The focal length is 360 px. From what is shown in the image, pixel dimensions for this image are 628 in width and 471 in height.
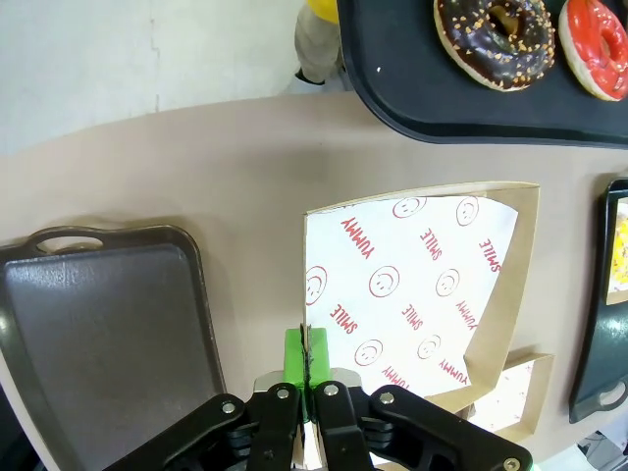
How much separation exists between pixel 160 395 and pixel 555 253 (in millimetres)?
494

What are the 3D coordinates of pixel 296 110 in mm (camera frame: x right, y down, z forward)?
(-15, -119, 311)

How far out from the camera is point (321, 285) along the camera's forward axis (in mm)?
150

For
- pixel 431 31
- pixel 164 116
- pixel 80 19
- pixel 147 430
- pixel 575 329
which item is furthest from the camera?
pixel 80 19

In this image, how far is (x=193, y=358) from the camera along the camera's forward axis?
13.26 inches

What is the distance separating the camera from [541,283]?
0.373 meters

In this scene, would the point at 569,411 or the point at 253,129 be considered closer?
the point at 253,129

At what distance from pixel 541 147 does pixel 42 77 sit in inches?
60.15

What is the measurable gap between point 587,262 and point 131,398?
1.955ft

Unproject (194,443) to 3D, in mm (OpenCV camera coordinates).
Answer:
(-31, 53, 79)

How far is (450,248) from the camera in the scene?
16.2cm

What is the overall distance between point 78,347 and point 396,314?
1.149 feet

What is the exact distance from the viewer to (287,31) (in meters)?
1.048

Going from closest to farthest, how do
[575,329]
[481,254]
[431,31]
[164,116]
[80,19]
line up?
[481,254]
[431,31]
[164,116]
[575,329]
[80,19]

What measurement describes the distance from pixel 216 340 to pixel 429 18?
1.098ft

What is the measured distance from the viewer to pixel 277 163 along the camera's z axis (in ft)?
1.042

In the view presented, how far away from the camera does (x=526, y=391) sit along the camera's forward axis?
0.404 meters

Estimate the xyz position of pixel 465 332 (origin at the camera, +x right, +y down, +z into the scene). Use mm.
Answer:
(86, 52, 184)

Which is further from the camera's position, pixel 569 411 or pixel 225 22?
pixel 225 22

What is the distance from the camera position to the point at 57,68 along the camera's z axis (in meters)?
0.969

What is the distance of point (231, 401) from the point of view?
0.094 m

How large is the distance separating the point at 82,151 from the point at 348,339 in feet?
1.012

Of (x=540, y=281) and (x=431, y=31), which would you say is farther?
(x=540, y=281)
